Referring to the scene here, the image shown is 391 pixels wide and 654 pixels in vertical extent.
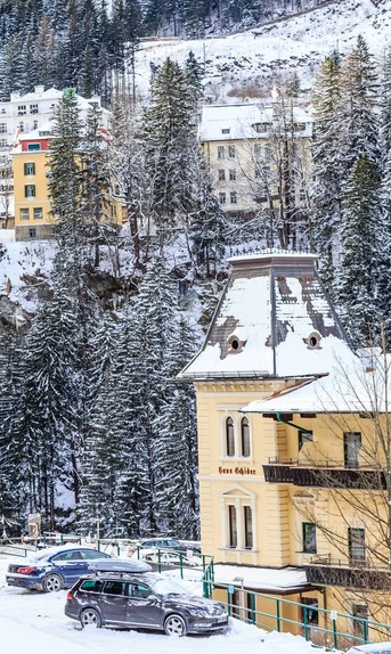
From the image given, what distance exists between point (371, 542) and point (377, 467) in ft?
27.3

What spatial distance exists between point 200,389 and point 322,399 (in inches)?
296

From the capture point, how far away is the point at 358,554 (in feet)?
156

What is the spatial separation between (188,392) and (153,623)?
153ft

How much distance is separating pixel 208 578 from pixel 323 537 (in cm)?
679

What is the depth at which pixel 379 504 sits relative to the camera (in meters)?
46.1

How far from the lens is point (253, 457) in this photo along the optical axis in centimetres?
5182

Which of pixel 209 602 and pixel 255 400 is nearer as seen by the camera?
pixel 209 602

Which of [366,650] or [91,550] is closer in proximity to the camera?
[366,650]

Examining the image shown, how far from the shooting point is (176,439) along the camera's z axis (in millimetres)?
76324

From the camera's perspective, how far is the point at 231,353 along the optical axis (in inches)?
2109

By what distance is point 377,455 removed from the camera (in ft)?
147

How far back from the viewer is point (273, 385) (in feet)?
169

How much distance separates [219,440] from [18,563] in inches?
670

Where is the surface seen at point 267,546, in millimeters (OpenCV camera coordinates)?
(2868, 8762, 50798)

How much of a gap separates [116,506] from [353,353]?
27315 mm

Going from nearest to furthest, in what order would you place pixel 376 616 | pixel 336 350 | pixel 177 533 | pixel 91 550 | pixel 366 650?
pixel 366 650
pixel 91 550
pixel 376 616
pixel 336 350
pixel 177 533

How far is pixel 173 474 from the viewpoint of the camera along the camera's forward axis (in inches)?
2988

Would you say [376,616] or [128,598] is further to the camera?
[376,616]

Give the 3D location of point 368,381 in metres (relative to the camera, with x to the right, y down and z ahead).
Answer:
(6.52, 2.04, 47.85)

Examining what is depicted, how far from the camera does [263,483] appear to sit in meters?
51.3

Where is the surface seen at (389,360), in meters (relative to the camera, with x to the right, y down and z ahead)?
(7.75, 1.35, 50.88)

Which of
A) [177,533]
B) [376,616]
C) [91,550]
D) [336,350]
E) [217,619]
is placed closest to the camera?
[217,619]
